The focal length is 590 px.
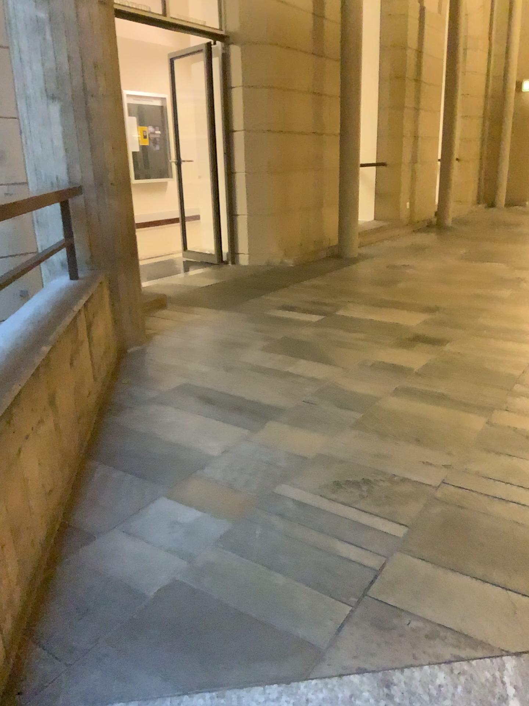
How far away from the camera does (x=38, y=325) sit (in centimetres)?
211

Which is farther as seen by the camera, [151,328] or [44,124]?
[151,328]

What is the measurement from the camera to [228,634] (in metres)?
1.36

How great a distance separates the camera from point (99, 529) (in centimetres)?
176

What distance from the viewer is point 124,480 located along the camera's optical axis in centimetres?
203

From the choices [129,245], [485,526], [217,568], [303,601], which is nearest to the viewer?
[303,601]

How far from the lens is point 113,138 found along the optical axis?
302cm

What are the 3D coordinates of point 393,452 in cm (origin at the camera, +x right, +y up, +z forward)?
(48, -40, 217)

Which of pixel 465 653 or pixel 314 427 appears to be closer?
pixel 465 653

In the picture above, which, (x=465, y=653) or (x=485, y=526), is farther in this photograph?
(x=485, y=526)

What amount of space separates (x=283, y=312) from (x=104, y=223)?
4.95 ft

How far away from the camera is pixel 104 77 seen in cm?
293

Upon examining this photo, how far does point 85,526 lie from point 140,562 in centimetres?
26

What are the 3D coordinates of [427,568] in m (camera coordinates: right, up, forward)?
(0.43, -0.59, 1.55)

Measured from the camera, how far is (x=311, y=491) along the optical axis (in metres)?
1.94

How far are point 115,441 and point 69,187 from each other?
137 cm

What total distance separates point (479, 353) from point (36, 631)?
2.57 metres

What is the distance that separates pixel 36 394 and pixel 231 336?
6.67 ft

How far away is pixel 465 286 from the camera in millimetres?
4707

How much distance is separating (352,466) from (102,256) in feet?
5.92

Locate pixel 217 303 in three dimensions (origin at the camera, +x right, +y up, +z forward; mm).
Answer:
(-343, 314, 4395)

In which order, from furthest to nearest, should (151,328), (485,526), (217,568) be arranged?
1. (151,328)
2. (485,526)
3. (217,568)

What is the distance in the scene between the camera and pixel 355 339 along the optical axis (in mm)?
3514
